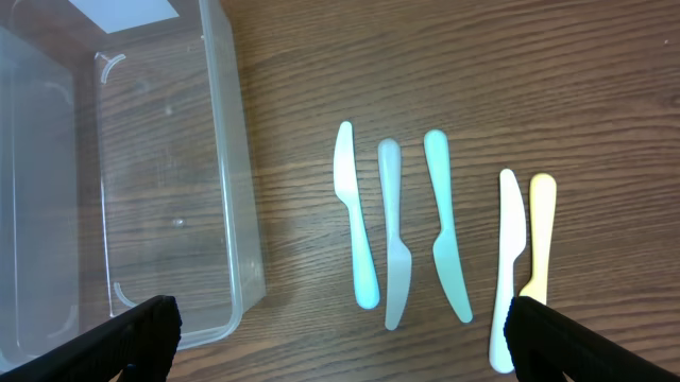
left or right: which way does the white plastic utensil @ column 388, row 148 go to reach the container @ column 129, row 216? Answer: left
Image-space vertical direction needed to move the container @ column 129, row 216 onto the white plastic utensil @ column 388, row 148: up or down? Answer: up
